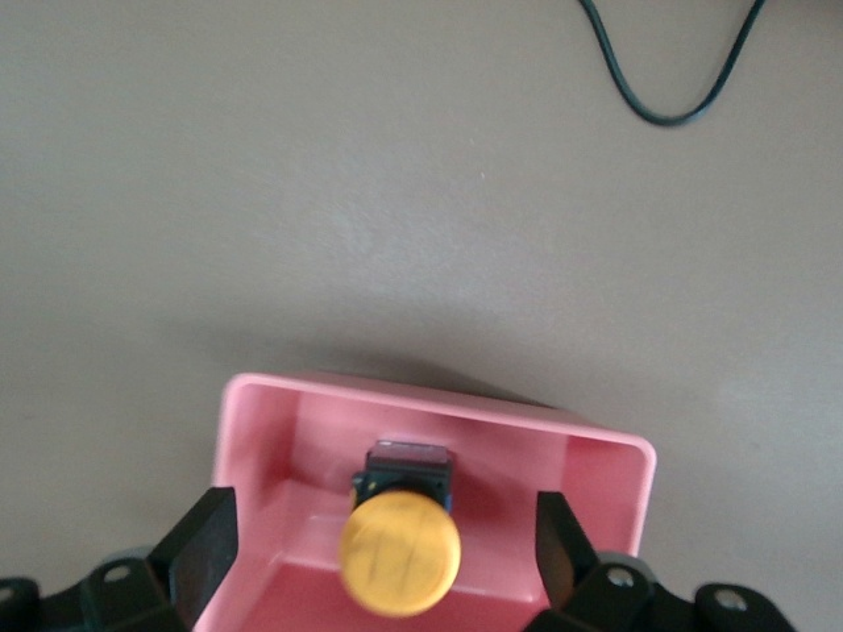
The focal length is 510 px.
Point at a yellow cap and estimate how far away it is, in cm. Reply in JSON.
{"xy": [399, 543], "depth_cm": 15.9}
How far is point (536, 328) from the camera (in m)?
0.236
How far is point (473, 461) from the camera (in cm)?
23.6
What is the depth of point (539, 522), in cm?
14.3
